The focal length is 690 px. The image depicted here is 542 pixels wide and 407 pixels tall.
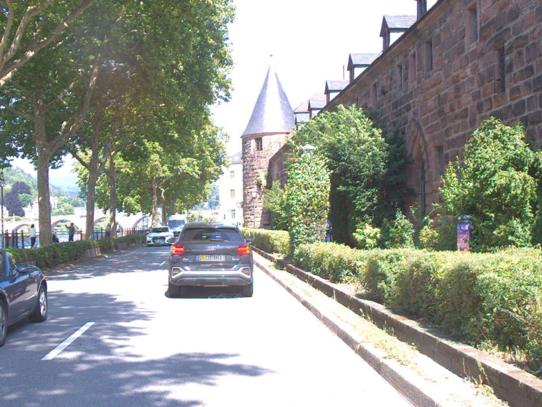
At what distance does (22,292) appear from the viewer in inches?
373

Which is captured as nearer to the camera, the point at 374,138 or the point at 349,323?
the point at 349,323

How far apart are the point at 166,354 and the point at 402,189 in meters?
22.8

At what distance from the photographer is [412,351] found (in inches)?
290

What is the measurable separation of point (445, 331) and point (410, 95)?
23217mm

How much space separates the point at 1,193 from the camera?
31477mm

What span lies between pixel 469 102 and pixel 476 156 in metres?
7.21

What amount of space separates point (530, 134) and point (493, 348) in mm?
13912

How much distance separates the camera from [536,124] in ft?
61.7

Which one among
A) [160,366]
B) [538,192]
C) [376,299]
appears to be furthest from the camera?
[538,192]

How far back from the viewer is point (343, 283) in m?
13.1

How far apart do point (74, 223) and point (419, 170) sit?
3017 cm

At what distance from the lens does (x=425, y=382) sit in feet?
20.0

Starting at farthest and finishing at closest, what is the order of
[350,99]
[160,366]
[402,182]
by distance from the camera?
[350,99]
[402,182]
[160,366]

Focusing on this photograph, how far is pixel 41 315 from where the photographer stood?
11.2m

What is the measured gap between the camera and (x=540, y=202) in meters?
15.4

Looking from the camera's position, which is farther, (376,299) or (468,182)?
(468,182)

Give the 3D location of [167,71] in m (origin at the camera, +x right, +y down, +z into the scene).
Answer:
(-5.75, -6.95, 38.17)

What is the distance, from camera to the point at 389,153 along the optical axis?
2882 cm

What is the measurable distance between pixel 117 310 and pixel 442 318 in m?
6.03

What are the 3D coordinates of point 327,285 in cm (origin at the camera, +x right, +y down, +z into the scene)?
(112, 156, 1376)

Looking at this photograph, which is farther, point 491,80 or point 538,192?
point 491,80

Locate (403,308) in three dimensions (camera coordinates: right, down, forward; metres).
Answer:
(1.78, 1.35, 9.34)
